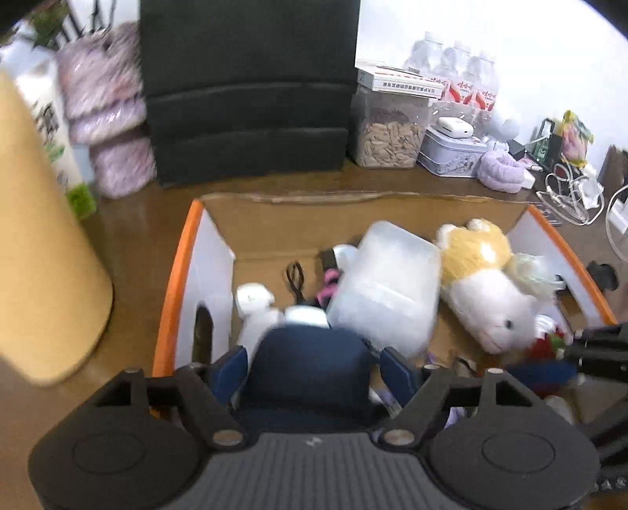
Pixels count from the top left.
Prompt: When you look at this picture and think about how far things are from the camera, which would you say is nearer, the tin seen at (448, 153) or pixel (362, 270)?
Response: pixel (362, 270)

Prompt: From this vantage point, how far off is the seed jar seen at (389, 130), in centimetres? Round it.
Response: 35 cm

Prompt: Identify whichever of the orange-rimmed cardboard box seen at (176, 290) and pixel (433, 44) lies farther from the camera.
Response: pixel (433, 44)

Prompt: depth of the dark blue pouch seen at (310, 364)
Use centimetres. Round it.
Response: 13 cm

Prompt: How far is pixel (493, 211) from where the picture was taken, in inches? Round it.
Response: 10 in

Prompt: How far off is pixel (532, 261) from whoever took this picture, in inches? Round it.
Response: 8 in

